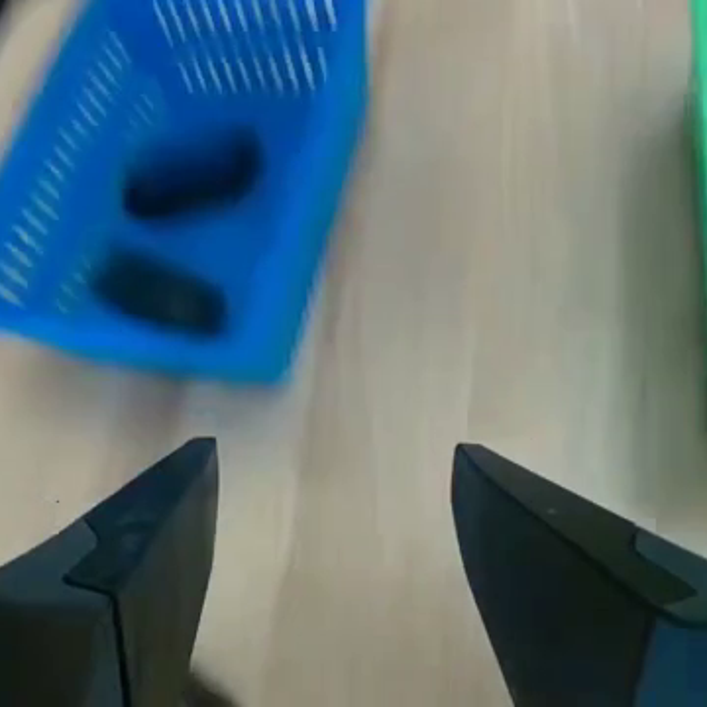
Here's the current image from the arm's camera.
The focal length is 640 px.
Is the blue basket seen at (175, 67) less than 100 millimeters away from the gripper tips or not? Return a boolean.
False
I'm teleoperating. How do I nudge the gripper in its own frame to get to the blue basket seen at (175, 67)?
55 millimeters left, 74 millimeters up, 195 millimeters forward
